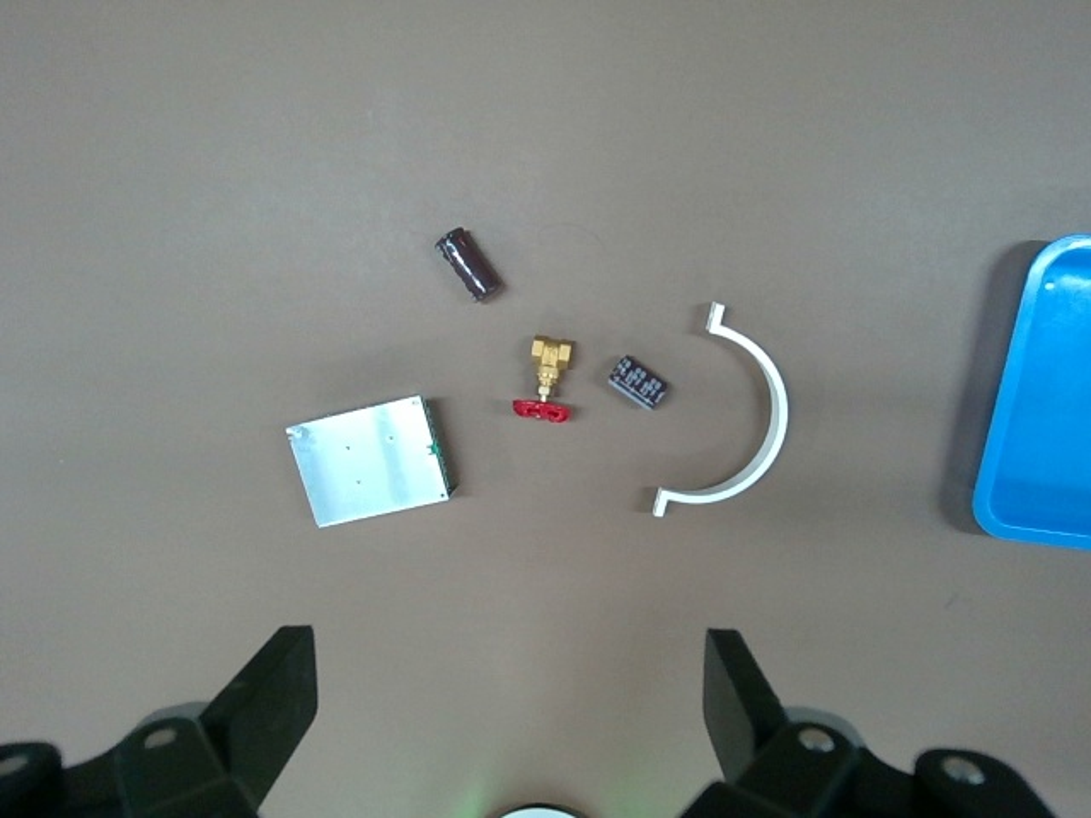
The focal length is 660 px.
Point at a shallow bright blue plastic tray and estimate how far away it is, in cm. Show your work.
Position in the image: (1032, 495)
Edges: (1032, 264), (1032, 541)
Apparent size = 541 − 264 = 277 px
Real size ≈ 23.9 cm
Distance from the camera = focal length × real size / apparent size = 660 × 23.9 / 277 = 56.9 cm
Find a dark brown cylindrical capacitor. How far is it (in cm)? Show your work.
Position in the image: (456, 246)
Edges: (447, 233), (492, 293)
Apparent size = √((492 − 447)² + (293 − 233)²) = 75 px
Real size ≈ 6.4 cm
Distance from the camera = focal length × real size / apparent size = 660 × 6.4 / 75 = 56.3 cm
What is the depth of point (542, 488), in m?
0.630
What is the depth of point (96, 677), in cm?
69.8
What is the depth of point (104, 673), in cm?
69.7
